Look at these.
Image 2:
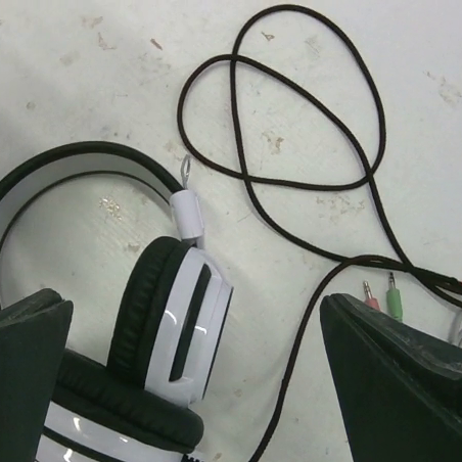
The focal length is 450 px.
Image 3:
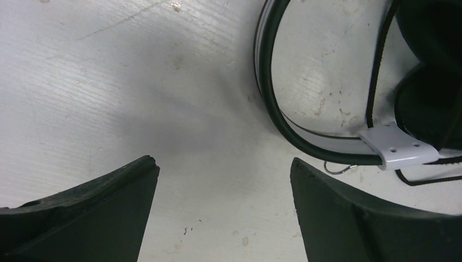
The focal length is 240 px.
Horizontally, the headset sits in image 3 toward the right.
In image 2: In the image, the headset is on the left.
